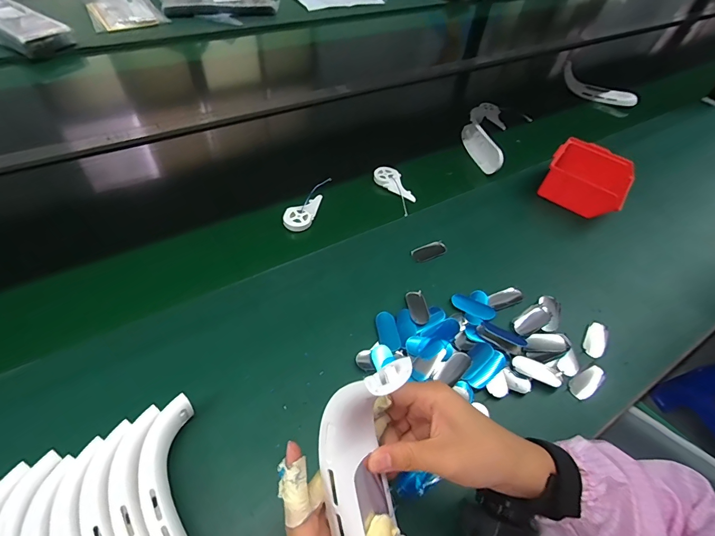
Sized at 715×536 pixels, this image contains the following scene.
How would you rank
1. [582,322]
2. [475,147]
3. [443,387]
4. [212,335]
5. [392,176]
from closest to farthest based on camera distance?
1. [443,387]
2. [212,335]
3. [582,322]
4. [392,176]
5. [475,147]

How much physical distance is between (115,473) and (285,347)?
195mm

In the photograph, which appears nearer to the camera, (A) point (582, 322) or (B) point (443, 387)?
(B) point (443, 387)

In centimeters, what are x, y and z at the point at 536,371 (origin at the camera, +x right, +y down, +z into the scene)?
(21.1, 12.3, 44.4)

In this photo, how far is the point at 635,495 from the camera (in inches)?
11.56

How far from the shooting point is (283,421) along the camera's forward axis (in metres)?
0.406

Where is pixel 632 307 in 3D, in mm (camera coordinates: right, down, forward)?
(387, 55, 528)

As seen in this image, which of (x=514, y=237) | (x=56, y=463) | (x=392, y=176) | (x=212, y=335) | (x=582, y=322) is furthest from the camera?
(x=392, y=176)

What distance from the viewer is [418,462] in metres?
0.261

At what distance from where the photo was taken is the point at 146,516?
0.304m

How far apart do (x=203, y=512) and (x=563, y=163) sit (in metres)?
0.758

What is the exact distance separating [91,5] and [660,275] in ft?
4.740

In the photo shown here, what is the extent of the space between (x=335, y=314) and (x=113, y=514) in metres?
0.283

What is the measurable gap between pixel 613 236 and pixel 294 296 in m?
0.526

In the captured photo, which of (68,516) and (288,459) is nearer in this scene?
(288,459)

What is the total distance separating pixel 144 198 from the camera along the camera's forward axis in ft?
6.782

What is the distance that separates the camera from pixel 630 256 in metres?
0.589

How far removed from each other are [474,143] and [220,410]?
664 mm

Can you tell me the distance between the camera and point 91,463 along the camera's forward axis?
1.076 feet

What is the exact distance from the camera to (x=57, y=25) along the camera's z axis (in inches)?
34.37

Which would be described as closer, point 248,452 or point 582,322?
point 248,452

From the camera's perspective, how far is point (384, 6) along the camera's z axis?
1.285m

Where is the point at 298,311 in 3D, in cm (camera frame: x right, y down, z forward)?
(-7.5, 5.5, 47.6)
